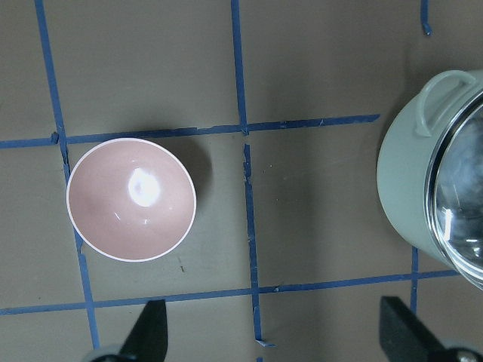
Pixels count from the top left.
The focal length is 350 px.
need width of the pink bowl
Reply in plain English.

I'd estimate 147 mm.

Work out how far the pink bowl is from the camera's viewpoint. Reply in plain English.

It's about 464 mm away.

